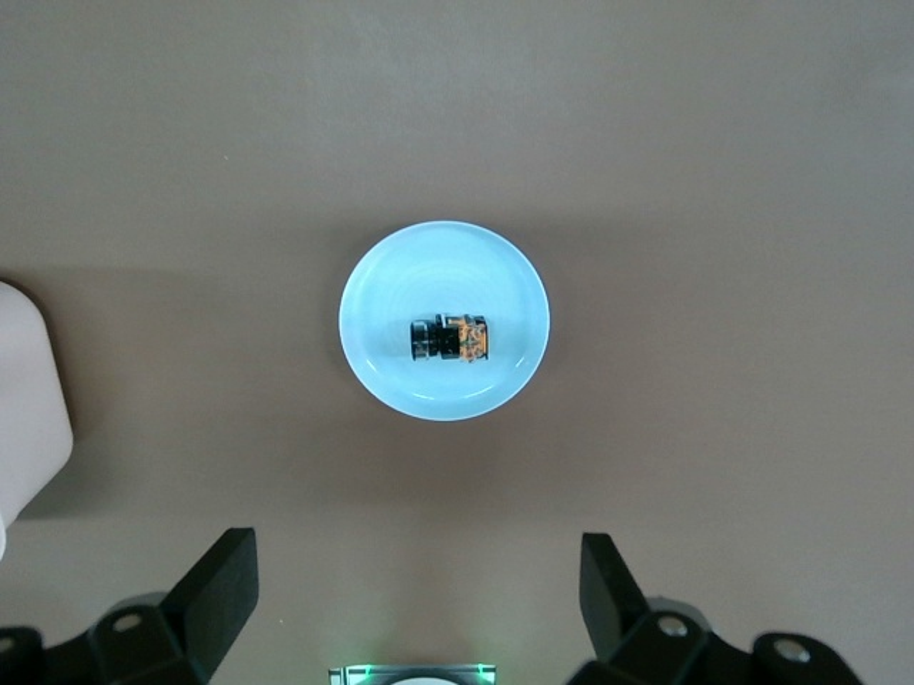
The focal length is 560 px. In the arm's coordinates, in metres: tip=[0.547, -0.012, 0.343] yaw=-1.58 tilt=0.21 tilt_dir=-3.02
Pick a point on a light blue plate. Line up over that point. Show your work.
Light blue plate: pixel (436, 267)
Going straight down, the gripper lands at: (433, 288)
Error right in the picture ≈ 0.004 m
Error up in the picture ≈ 0.018 m
Picture right, in the arm's axes = (cos(yaw), sin(yaw)) = (cos(-1.58), sin(-1.58)) = (-0.009, -1.000)
Picture up, in the arm's axes = (-sin(yaw), cos(yaw)) = (1.000, -0.009)
Move = error right * picture right + error up * picture up = 0.004 * (-0.009, -1.000) + 0.018 * (1.000, -0.009) = (0.018, -0.004) m
New position = tip + move = (0.547, -0.012) + (0.018, -0.004) = (0.565, -0.016) m
Distance to move = sqrt(0.018^2 + (-0.004)^2) = 0.018 m
Lined up to begin with (within 0.02 m)? 0.018 < 0.02, so yes
